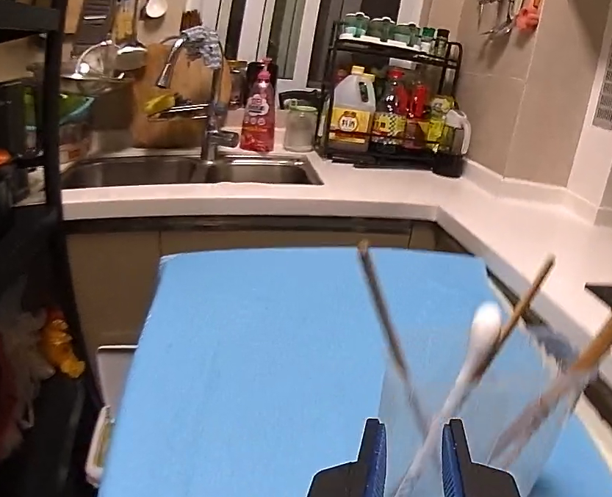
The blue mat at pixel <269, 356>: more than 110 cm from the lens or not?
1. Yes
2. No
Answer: 2.
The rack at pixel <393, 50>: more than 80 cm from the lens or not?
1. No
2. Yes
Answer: 2.
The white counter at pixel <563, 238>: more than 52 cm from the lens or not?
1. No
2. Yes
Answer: 2.
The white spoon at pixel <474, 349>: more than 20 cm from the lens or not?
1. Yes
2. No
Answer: 1.
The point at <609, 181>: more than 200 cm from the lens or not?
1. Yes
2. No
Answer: 2.
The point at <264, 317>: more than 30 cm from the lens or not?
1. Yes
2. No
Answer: 1.
